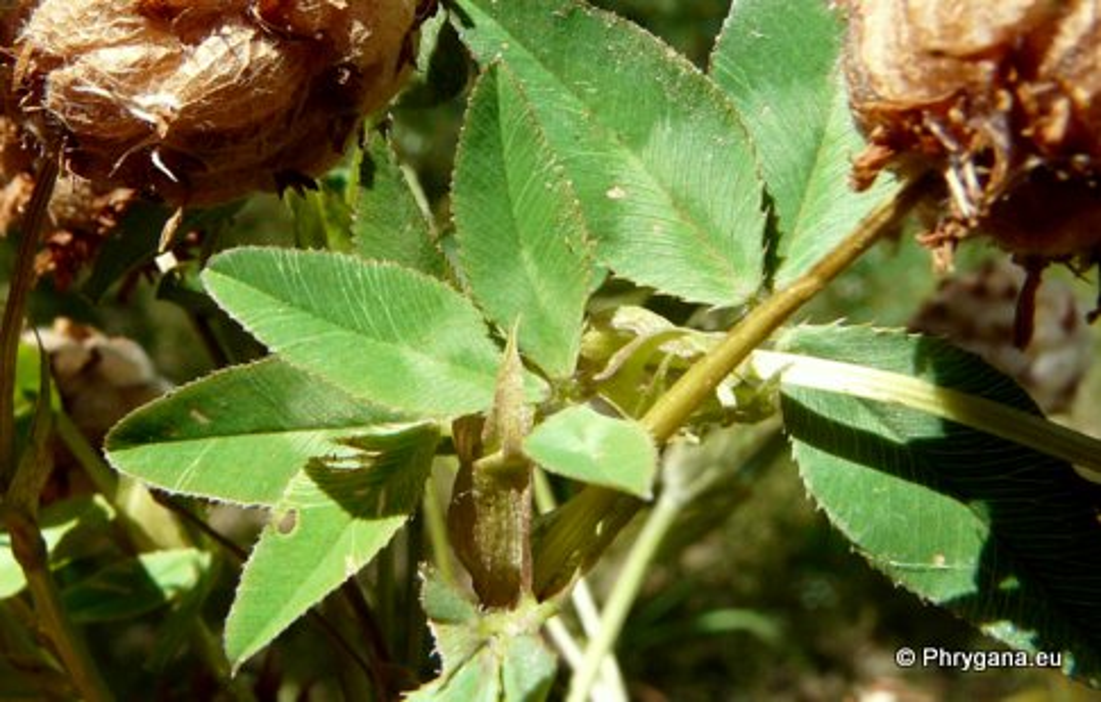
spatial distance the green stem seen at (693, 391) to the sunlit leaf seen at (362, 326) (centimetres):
1.8
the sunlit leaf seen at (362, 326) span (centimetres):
1.6
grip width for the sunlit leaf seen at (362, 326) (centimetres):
0.7
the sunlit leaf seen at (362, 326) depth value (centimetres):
12.7
